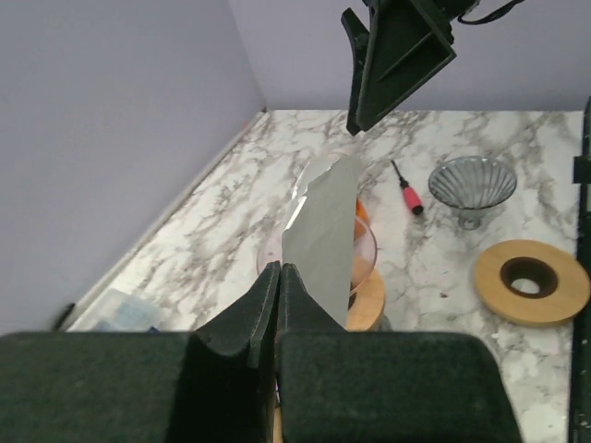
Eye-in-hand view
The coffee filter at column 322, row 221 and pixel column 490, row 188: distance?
Around 17.2 inches, point to point.

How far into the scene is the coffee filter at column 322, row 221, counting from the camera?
Depth: 6.6 inches.

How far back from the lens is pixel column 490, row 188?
Somewhere near 20.2 inches.

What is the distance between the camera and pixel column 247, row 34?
Roughly 35.4 inches from the viewpoint.

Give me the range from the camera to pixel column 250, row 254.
Pixel column 250, row 254 sits about 24.8 inches away.

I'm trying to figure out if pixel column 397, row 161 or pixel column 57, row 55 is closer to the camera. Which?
Pixel column 57, row 55 sits closer.

